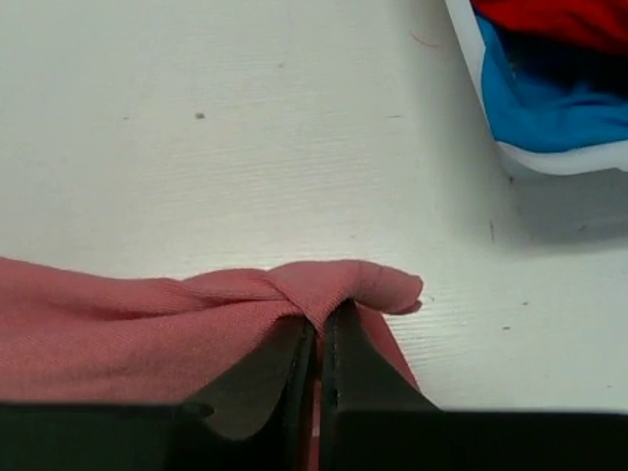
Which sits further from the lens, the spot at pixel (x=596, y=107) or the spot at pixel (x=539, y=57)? the spot at pixel (x=539, y=57)
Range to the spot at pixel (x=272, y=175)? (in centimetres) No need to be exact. approximately 42 cm
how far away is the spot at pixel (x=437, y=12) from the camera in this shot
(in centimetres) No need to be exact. approximately 46 cm
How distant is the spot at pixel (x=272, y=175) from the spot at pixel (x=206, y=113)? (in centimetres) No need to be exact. approximately 7 cm
